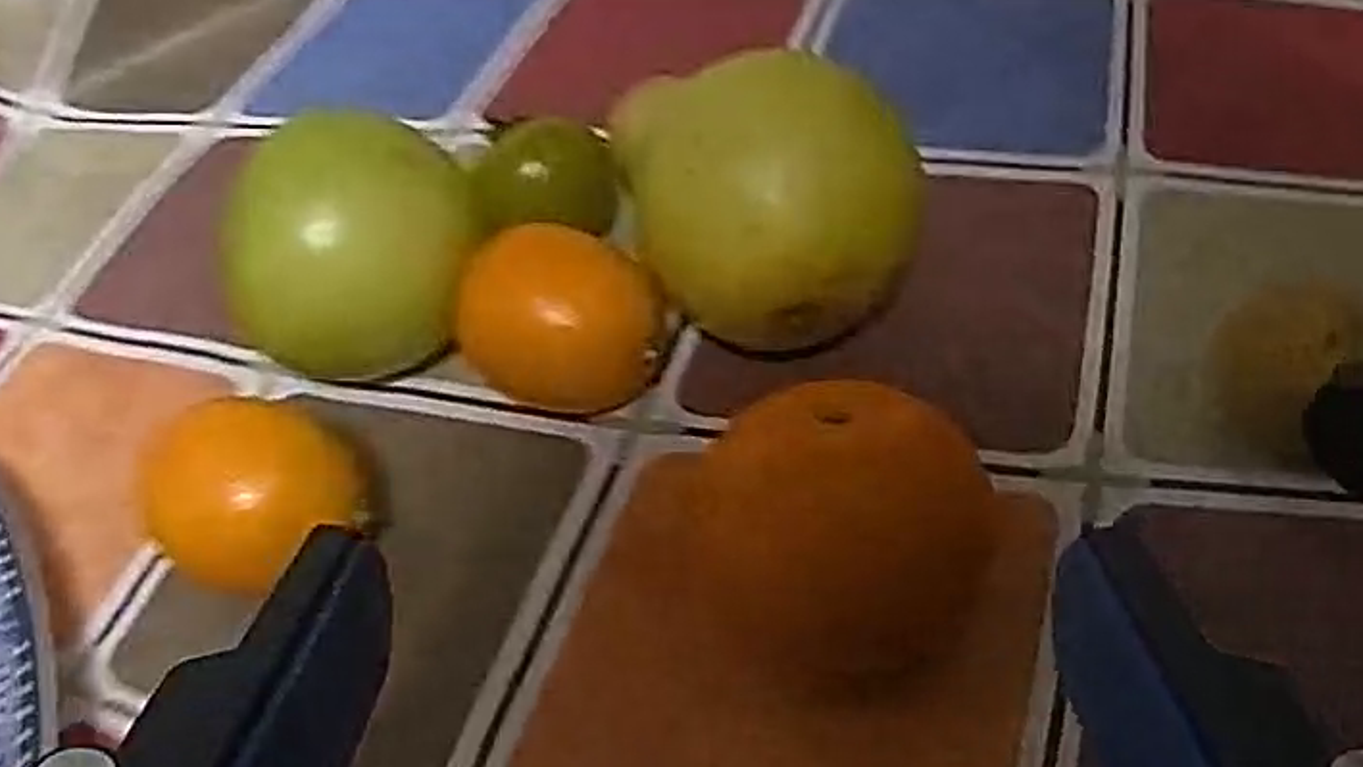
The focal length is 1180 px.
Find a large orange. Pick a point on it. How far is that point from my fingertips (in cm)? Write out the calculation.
Where the fingertips would meet: at (714, 547), depth ≈ 13.1 cm
Large orange: at (846, 529), depth ≈ 14.1 cm
Forward = object depth - fingertip depth = 14.1 - 13.1 = 1.0 cm
Right of the fingertips ≈ 1.6 cm
Down from the fingertips ≈ 0.1 cm
Distance = sqrt(forward^2 + right^2 + down^2) = sqrt(1.0^2 + 1.6^2 + 0.1^2) = 1.9 cm
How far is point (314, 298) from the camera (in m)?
0.191
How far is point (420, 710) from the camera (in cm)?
16.1
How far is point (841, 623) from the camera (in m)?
0.141
